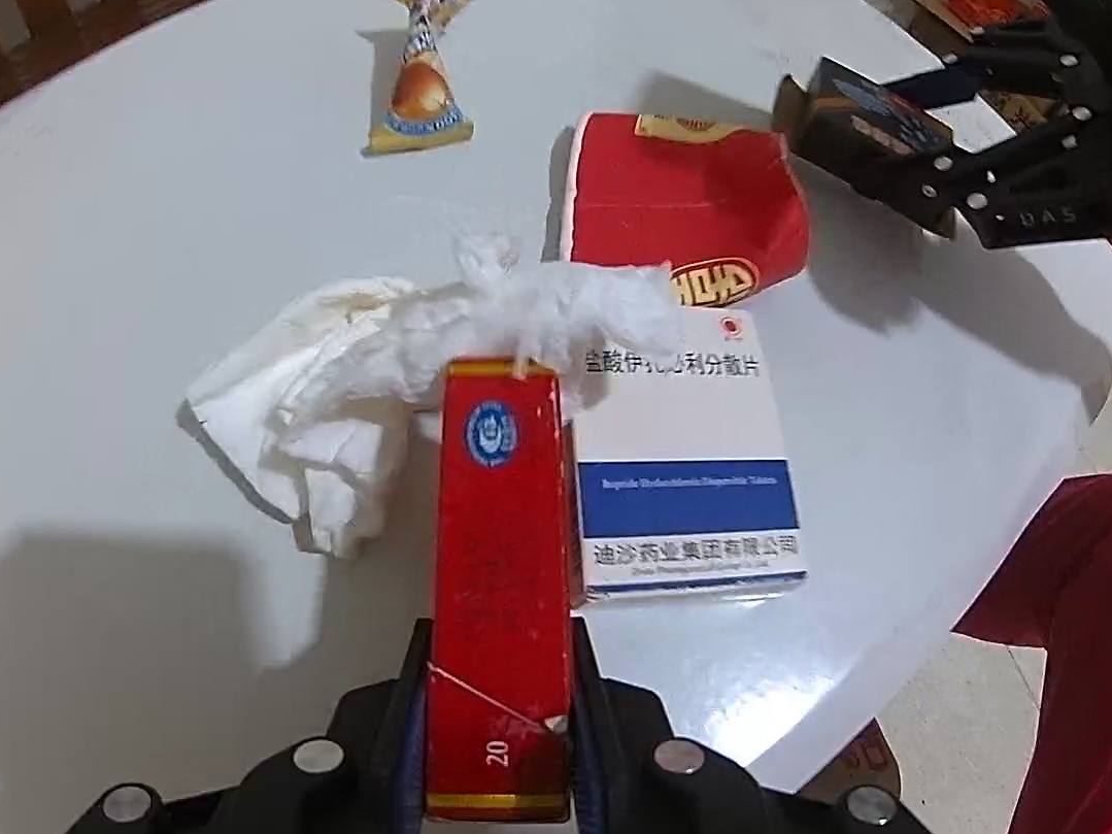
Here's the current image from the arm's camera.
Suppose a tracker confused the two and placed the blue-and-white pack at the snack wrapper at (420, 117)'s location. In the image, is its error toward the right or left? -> left
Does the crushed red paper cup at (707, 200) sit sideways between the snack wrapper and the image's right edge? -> yes
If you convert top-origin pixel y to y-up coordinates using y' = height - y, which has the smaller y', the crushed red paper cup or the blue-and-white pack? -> the blue-and-white pack
